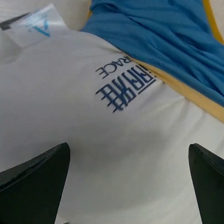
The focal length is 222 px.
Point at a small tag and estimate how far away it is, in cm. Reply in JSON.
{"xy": [34, 23], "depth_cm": 28.2}
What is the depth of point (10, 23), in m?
0.266
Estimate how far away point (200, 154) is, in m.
0.125
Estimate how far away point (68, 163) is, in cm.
14.6
